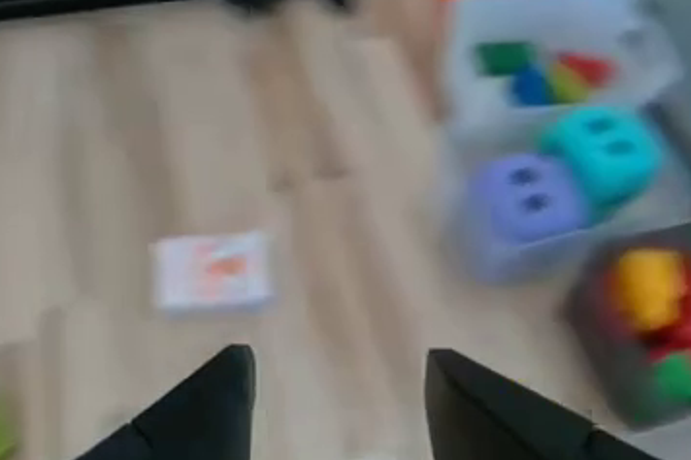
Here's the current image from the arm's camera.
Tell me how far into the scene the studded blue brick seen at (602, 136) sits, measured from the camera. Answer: Around 0.549 metres.
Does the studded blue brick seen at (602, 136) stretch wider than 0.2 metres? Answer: no
